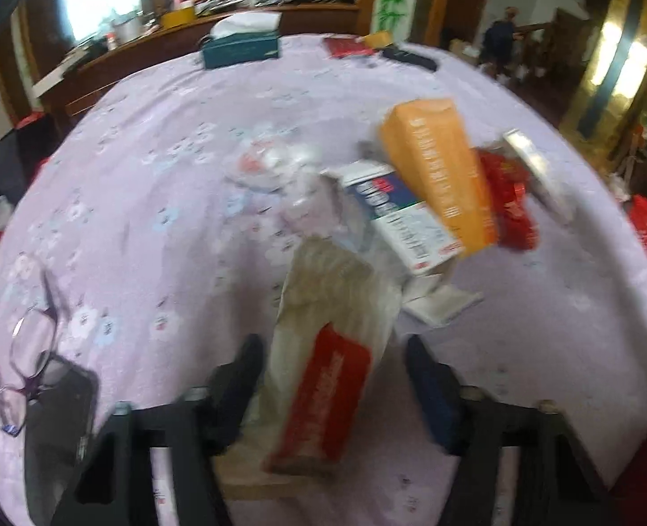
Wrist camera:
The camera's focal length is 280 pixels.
Determine whether point (138, 76) is positioned farther from the camera than point (283, 383). Yes or no?
=> Yes
Taking depth into account, what's the distance between point (478, 101) and point (142, 357)? Roughly is fine.
=> Around 53 centimetres
How far back from the lens is point (438, 339)? Roughly is fine.
=> Around 14 centimetres
Tell me the distance between point (138, 76) and point (438, 339). Roughly is fine.
=> Around 76 centimetres
What's the range from the camera to point (449, 464)? Roughly is fine.
=> Around 10 centimetres
I'd like to know the distance between point (474, 155) and point (283, 383). Roughly is fine.
=> Around 17 centimetres
